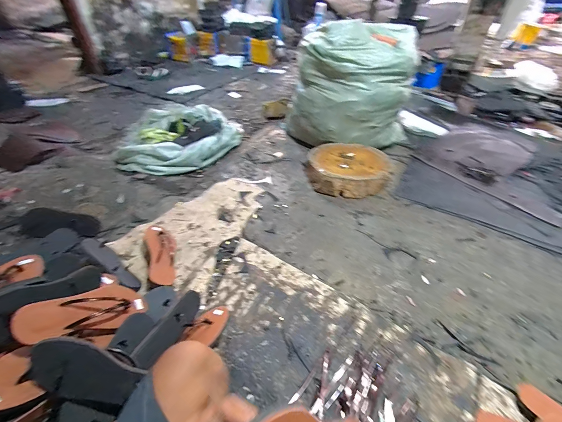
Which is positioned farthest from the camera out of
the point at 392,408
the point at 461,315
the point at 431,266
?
the point at 431,266

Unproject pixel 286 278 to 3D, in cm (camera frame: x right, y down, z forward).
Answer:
(1.6, 20.1, 82.5)

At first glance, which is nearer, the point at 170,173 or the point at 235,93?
the point at 170,173

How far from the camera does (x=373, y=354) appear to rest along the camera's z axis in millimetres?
660

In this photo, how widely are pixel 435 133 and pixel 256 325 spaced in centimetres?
150.0

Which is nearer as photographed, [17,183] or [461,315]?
[461,315]

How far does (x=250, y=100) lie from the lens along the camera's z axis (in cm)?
223.4

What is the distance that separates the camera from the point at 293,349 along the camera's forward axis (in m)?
0.67

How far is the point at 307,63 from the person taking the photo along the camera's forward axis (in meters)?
1.23

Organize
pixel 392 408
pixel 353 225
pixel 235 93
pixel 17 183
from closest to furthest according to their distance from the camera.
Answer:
pixel 392 408, pixel 353 225, pixel 17 183, pixel 235 93

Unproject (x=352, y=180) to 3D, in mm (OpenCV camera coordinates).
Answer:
(288, -123, 1109)

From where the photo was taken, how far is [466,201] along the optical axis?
3.748ft

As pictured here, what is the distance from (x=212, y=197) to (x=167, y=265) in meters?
0.38

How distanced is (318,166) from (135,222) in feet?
2.49

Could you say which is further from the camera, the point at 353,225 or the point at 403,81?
the point at 403,81

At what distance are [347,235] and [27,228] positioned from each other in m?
1.07

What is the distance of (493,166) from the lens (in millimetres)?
1333

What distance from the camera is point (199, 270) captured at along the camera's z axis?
0.83 metres

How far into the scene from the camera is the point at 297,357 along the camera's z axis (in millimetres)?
654

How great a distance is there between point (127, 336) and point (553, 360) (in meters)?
1.00

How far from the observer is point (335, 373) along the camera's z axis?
62.4 cm

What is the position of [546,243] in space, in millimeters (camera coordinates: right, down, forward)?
(963, 118, 998)

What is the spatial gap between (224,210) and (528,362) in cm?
97.7
